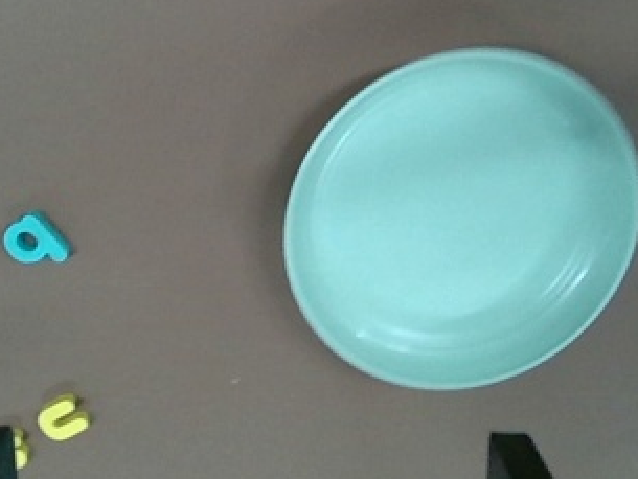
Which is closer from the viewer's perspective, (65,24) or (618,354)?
(65,24)

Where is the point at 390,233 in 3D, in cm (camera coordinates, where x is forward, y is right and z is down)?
(45.8, 4.0, -0.4)

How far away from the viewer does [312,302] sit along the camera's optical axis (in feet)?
1.482

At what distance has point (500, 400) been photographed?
517mm

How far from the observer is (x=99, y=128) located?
1.367 feet

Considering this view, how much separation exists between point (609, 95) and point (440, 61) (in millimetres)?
106

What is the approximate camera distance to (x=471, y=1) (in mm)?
413

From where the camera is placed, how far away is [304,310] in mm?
446

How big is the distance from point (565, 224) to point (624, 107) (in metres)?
0.074

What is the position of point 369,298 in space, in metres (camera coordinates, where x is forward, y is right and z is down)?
(0.472, 0.029, 0.033)

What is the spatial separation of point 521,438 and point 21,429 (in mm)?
406

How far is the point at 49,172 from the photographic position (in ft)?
1.389

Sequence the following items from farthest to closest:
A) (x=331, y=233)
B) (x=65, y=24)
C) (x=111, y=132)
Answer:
(x=331, y=233)
(x=111, y=132)
(x=65, y=24)

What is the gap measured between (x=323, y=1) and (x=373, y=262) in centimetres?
15.0

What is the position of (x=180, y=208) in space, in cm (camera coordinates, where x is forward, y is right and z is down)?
(44.0, -7.5, -1.8)

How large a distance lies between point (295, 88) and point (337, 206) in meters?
0.069

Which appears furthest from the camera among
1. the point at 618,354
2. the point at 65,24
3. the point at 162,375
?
the point at 618,354

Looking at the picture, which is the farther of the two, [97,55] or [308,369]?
[308,369]

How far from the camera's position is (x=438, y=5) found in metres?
0.411

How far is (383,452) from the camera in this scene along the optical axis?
0.523 m

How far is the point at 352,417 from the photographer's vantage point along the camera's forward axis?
50.9 centimetres

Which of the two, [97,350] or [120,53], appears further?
[97,350]

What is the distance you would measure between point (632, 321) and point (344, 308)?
0.183 meters
